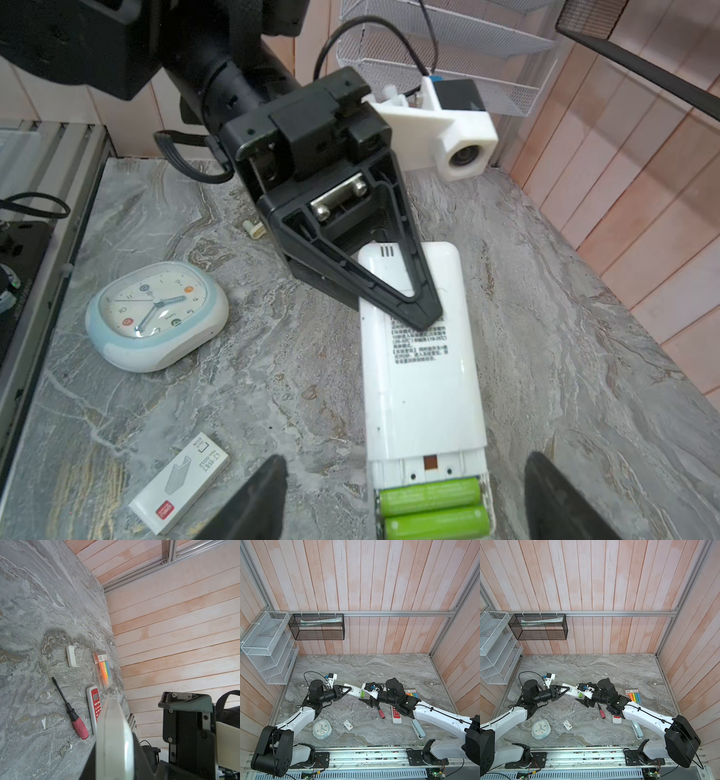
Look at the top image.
**Report the distance the white remote control at pixel (420, 363) lies ahead of the fingertips along the gripper's heading. [cm] Round it.**
6 centimetres

**Is the gripper's aim off the white remote control at pixel (420, 363) by no more than 2.6 centimetres? True or false?**
true

